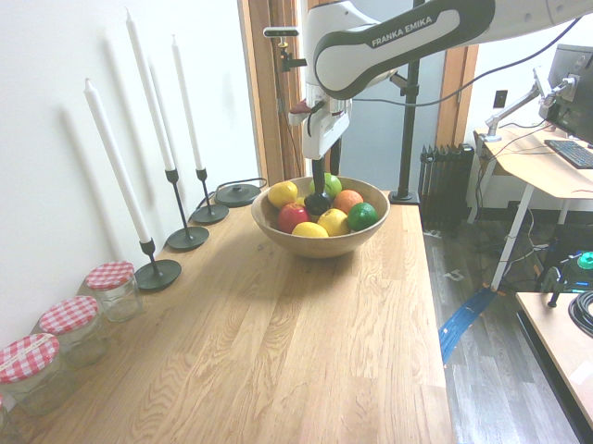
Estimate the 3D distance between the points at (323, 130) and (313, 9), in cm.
20.1
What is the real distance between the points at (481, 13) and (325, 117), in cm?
29.8
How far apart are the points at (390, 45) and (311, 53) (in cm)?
19.3
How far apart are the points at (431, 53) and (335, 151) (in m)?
0.360
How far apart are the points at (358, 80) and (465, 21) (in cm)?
15.2
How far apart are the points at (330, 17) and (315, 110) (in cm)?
15.0
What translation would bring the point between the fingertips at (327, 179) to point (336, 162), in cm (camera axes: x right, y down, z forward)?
2.2, -4.2, 1.2
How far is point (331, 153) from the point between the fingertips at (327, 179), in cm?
6.2
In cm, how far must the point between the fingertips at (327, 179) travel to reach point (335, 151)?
6.7
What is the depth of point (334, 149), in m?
0.823
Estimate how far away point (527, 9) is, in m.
0.432
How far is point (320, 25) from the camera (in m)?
0.615
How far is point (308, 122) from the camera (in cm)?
65.4
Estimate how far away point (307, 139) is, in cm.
67.8
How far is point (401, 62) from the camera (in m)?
0.501
